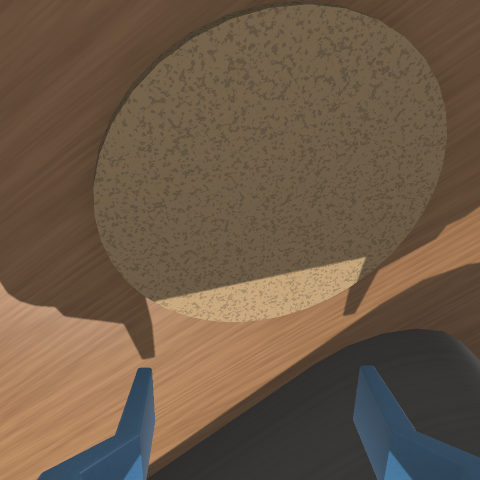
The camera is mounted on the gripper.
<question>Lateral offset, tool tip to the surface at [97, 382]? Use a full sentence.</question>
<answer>The lateral offset of the surface at [97, 382] from the gripper fingertips is 5.5 cm left.</answer>
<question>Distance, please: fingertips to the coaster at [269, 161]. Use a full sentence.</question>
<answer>From the end effector fingertips to the coaster it is 7.7 cm.</answer>
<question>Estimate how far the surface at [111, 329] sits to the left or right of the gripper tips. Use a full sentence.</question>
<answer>Compared with the fingertips, the surface at [111, 329] sits off to the side by 4.6 cm left.</answer>
